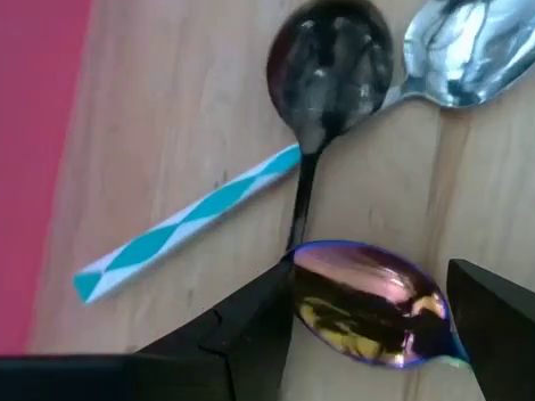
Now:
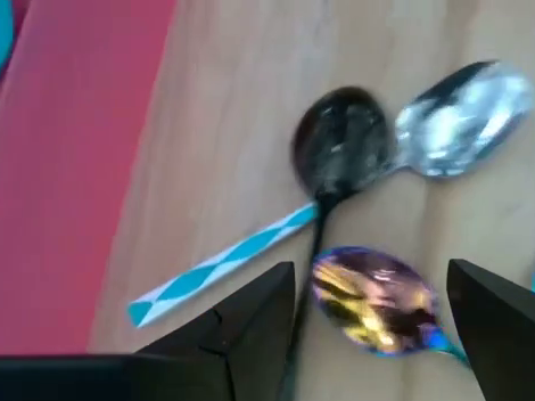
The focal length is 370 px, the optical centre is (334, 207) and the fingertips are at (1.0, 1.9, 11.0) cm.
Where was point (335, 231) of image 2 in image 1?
[324, 179]
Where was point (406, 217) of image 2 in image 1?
[415, 159]
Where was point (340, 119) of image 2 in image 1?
[326, 34]
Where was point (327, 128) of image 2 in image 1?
[308, 47]
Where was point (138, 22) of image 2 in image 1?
out of view
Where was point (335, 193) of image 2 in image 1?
[320, 133]
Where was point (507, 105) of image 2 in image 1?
out of view
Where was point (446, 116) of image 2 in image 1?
[469, 20]
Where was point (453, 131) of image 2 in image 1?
[478, 41]
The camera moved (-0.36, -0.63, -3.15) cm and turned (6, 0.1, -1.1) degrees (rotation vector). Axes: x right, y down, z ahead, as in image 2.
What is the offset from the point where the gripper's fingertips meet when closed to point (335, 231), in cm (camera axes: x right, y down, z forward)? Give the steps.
In image 1: (324, 179)
Lens distortion: small
Without the rotation = (324, 179) rotated by (-6, -0.1, 1.1) degrees = (324, 218)
Disparity in y = 218 - 231 = -13 px
Pixels from centre = 218 - 207 = 11 px
Depth = (focal length * move down - pixels from centre * move ahead) / disparity = (370 * (-0.63) - 11 * (-3.15)) / (-13) = (-233.1 - (-34.65)) / (-13) = -198.45 / (-13) = 15.3 cm
Right of the camera = (x - centre x) * depth / focal length = (335 - 334) * 15.3 / 370 = 0.0 cm
Down from the camera = (y - centre y) * depth / focal length = (231 - 207) * 15.3 / 370 = 1.0 cm
From the fingertips = (right, down, depth) - fingertips = (0.0, 1.0, 15.3) - (1.0, 1.9, 11.0) = (-1.0, -0.9, 4.3) cm
Between the fingers? no
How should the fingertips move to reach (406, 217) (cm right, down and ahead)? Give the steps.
In image 1: (415, 159)
Lens distortion: small
Without the rotation = (415, 159) rotated by (-6, -0.1, 1.1) degrees = (414, 200)
Disparity in y = 200 - 217 = -17 px
Pixels from centre = 200 - 207 = -7 px
Depth = (focal length * move down - pixels from centre * move ahead) / disparity = (370 * (-0.63) - (-7) * (-3.15)) / (-17) = (-233.1 - 22.05) / (-17) = -255.15 / (-17) = 15.0 cm
Right of the camera = (x - centre x) * depth / focal length = (406 - 334) * 15.0 / 370 = 2.9 cm
Down from the camera = (y - centre y) * depth / focal length = (217 - 207) * 15.0 / 370 = 0.4 cm
From the fingertips = (right, down, depth) - fingertips = (2.9, 0.4, 15.0) - (1.0, 1.9, 11.0) = (1.9, -1.5, 4.0) cm
Between the fingers? no
